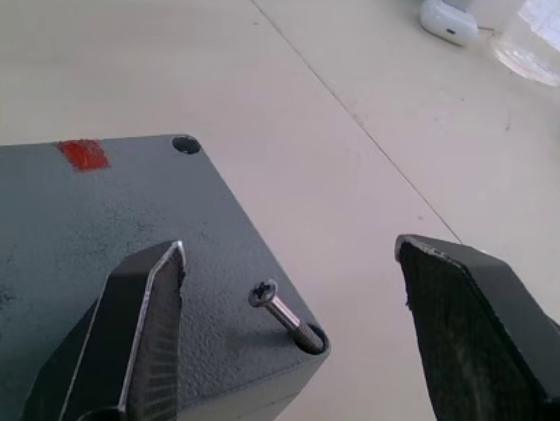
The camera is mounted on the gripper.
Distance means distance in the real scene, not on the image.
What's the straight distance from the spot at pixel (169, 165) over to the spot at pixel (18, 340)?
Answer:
About 63 millimeters apart.
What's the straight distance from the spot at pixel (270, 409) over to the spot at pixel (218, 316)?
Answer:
About 31 millimeters apart.
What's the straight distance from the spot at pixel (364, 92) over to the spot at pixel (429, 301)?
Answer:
About 279 millimeters apart.
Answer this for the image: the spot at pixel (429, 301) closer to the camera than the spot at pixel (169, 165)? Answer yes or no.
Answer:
yes
